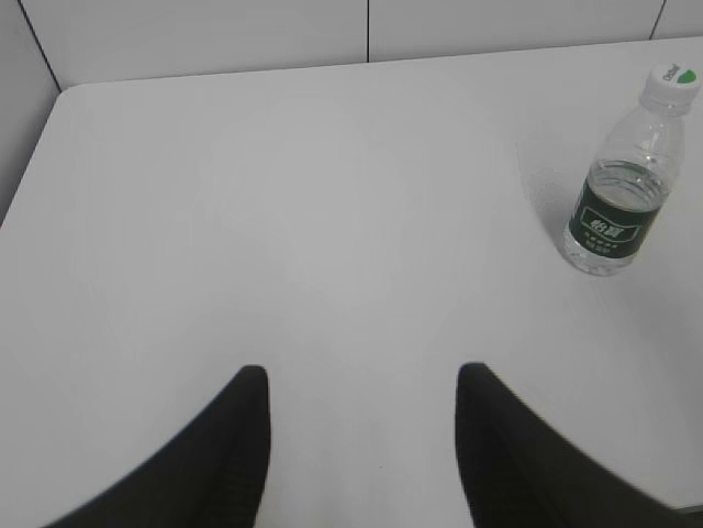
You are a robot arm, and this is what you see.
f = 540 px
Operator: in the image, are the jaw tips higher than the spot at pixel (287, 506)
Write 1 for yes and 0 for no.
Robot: 1
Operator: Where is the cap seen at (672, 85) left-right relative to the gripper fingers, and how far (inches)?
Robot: right: 8.2
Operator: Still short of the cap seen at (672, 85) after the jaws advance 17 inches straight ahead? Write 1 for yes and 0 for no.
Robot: 0
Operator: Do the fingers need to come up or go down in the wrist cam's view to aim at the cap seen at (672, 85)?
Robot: up
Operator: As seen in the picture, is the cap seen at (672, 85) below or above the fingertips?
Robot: above
